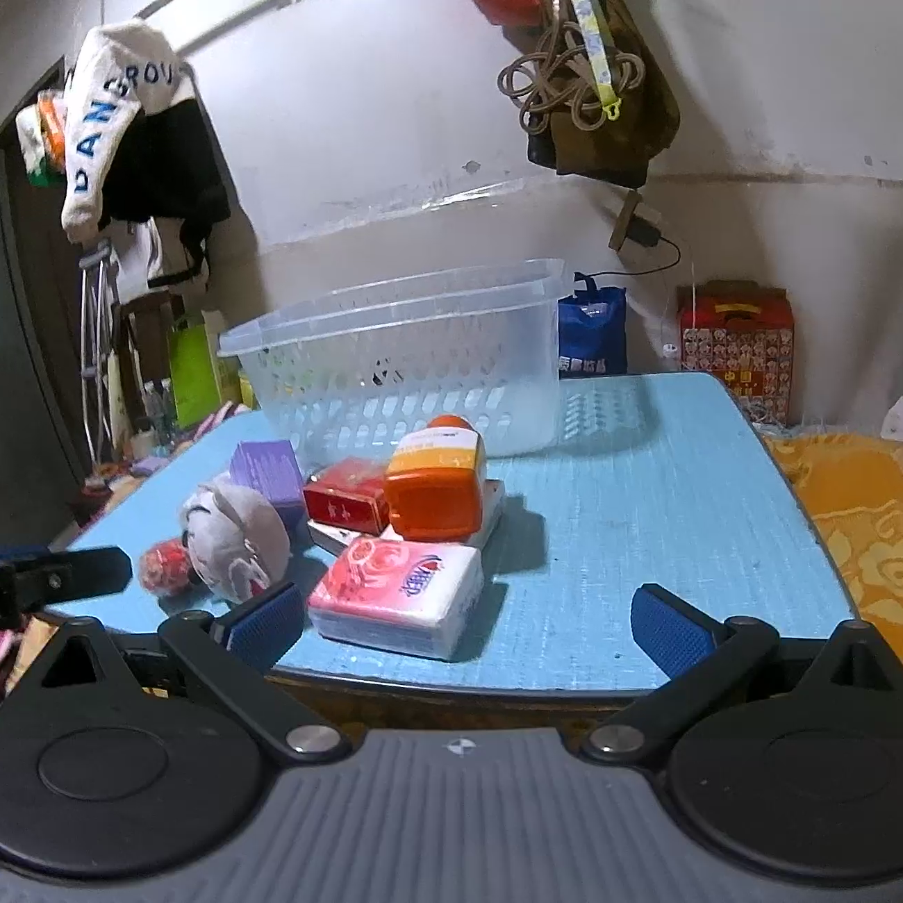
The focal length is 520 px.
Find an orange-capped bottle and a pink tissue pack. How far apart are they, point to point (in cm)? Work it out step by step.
Orange-capped bottle: pixel (438, 468), depth ≈ 24.3 cm
Pink tissue pack: pixel (388, 594), depth ≈ 22.2 cm
Gap in the image plane ≈ 6.0 cm
Depth gap = 24.3 - 22.2 = 2.1 cm
Straight-line distance = sqrt(gap in the image plane^2 + depth gap^2) = sqrt(6.0^2 + 2.1^2) = 6.4 cm
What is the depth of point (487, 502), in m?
0.277
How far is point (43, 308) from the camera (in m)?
1.685
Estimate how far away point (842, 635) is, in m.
0.073
